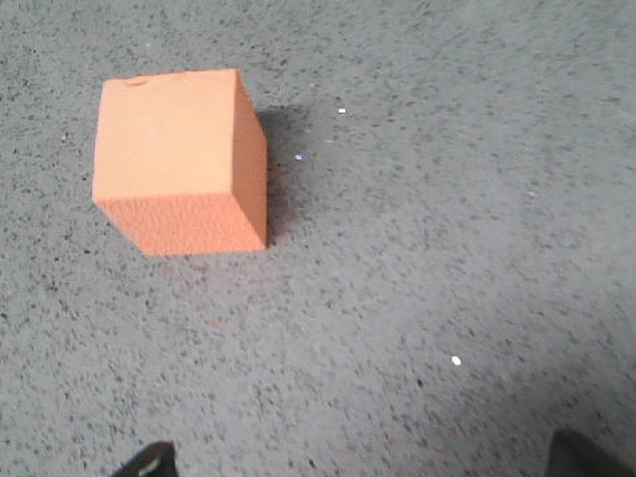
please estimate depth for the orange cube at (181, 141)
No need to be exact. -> Roughly 28cm.
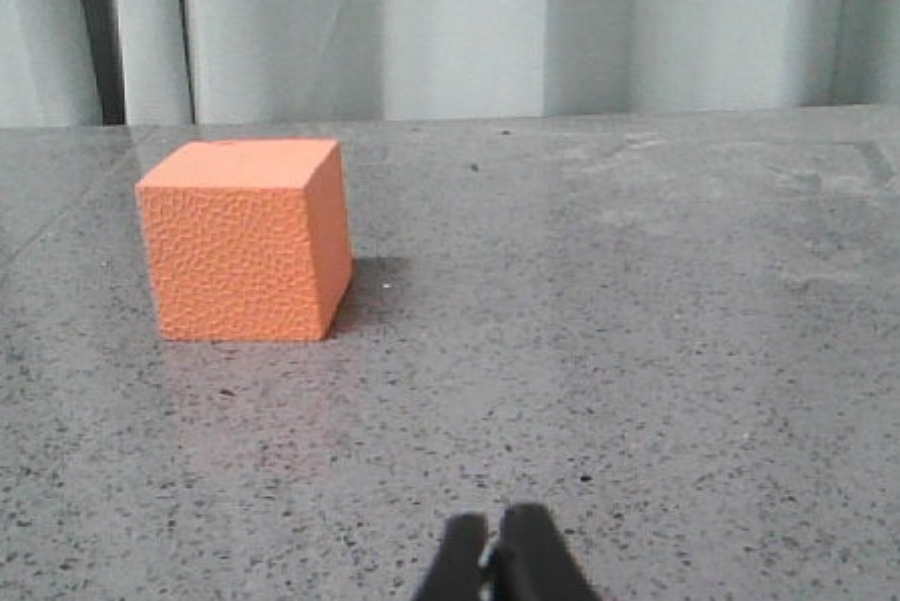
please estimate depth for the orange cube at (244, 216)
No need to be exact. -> Roughly 34cm.
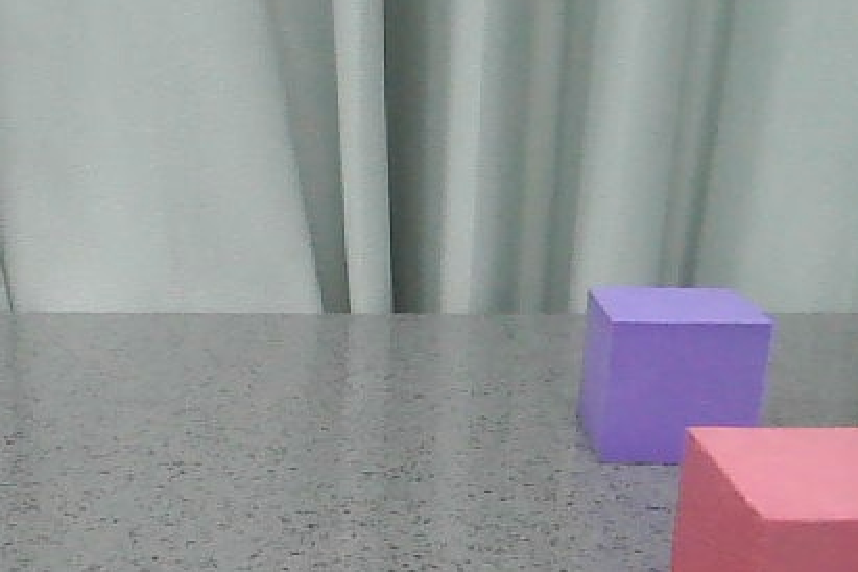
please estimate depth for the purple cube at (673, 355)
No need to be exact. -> Roughly 40cm.
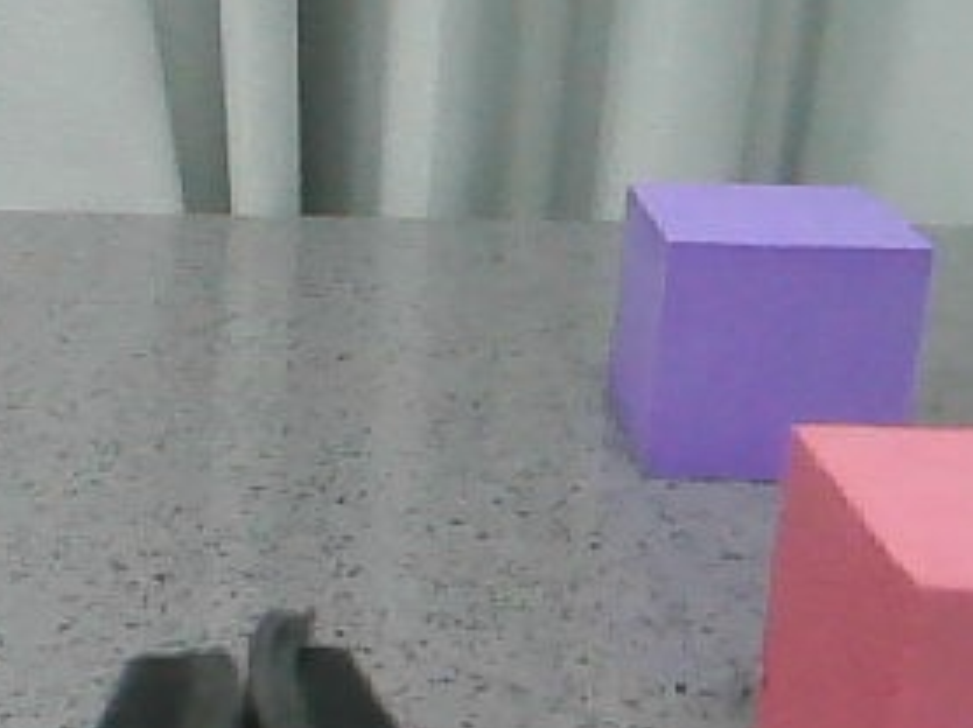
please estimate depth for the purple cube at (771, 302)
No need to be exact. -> Roughly 40cm.
